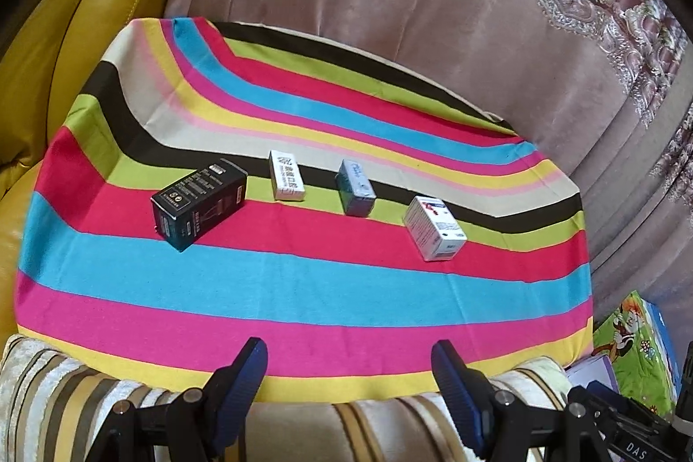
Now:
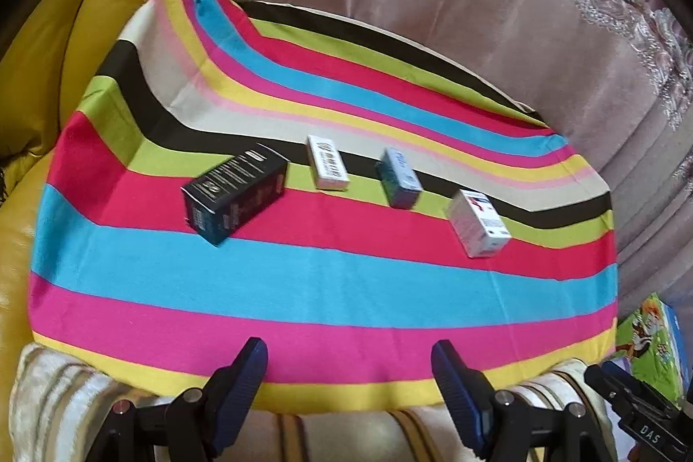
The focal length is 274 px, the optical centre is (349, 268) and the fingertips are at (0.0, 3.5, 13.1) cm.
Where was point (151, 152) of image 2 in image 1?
[128, 166]
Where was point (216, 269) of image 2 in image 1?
[180, 272]
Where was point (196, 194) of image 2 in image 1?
[162, 204]
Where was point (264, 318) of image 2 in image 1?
[220, 314]
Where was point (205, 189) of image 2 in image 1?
[171, 199]
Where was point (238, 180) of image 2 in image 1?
[199, 190]
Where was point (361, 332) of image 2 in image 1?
[310, 329]
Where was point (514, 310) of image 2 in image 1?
[475, 310]
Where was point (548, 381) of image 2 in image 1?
[509, 378]
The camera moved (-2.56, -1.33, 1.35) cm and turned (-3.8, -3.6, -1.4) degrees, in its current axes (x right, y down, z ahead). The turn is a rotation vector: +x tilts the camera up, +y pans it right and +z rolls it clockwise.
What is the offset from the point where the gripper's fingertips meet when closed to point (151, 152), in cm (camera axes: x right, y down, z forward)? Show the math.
In image 1: (128, 166)
Lens distortion: too large to triangulate
Estimated depth ≈ 20.4 cm
Right of the camera ≈ -20.0 cm
Down from the camera ≈ -11.8 cm
From the fingertips = (right, down, depth) - fingertips = (-20.0, -11.8, 20.4) - (0.0, 3.5, 13.1) = (-20.0, -15.3, 7.3) cm
Between the fingers? no
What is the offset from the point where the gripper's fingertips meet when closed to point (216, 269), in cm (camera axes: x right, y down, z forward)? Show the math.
In image 1: (180, 272)
Lens distortion: significant, but it mostly cancels in the depth
Corrected for the turn = (180, 272) rotated by (3.8, 3.6, 1.4) degrees = (203, 250)
Parallax in y = 250 - 269 = -19 px
Pixels from centre = 250 - 268 = -18 px
Depth = (focal length × move down - pixels from centre × move ahead) / parallax = (274 × (-1.33) - (-18) × 1.35) / (-19) = (-364.42 - (-24.3)) / (-19) = -340.12 / (-19) = 17.9 cm
Right of the camera ≈ -9.5 cm
Down from the camera ≈ 0.1 cm
From the fingertips = (right, down, depth) - fingertips = (-9.5, 0.1, 17.9) - (0.0, 3.5, 13.1) = (-9.5, -3.4, 4.8) cm
Between the fingers? no
